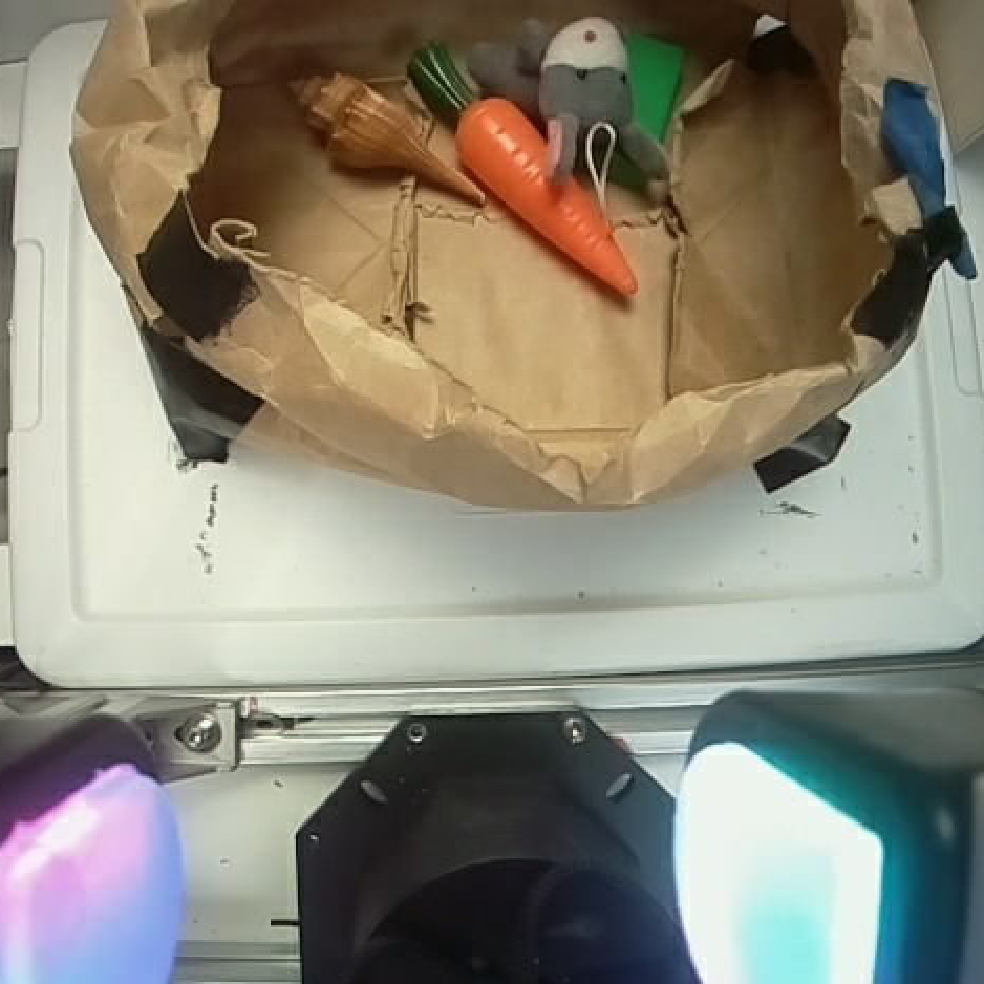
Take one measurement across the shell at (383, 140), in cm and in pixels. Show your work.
Actual span ≈ 8.2 cm
Endpoints: (295, 96), (479, 188)
Span in pixels = √((479 - 295)² + (188 - 96)²) = 206 px
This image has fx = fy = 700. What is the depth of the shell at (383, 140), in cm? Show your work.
Distance from the camera = focal length × actual span / span in pixels = 700 × 8.2 / 206 = 27.9 cm
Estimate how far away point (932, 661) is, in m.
0.28
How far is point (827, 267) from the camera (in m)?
0.26
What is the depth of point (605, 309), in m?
0.28
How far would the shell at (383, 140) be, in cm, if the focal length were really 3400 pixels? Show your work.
Distance from the camera = focal length × actual span / span in pixels = 3400 × 8.2 / 206 = 135.3 cm
